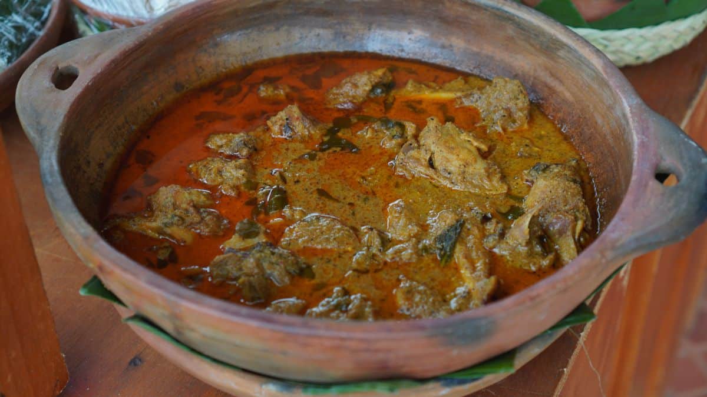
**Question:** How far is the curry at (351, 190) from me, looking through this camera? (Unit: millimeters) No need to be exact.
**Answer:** 593 millimeters

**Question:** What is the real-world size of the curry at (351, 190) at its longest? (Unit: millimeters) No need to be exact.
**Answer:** 285 millimeters

